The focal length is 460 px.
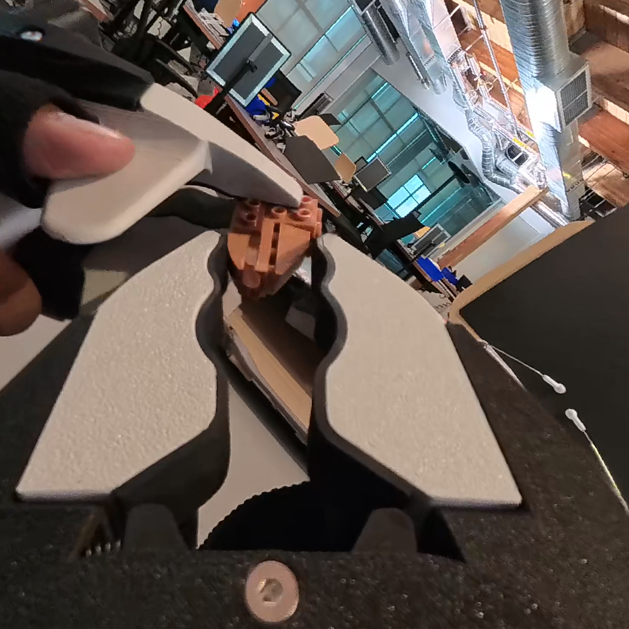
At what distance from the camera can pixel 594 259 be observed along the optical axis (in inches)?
23.51

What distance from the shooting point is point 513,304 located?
601mm

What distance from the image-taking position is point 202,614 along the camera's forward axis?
50 mm

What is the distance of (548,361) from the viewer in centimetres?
56.9

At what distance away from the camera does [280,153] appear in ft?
8.823

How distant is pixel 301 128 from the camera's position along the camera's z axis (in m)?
3.078

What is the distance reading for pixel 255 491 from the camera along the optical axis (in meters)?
0.336

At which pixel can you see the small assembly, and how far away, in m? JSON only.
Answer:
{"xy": [273, 249], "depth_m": 0.137}

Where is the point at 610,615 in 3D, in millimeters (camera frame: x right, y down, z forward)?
(32, 33, 60)

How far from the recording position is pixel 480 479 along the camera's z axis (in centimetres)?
7.1
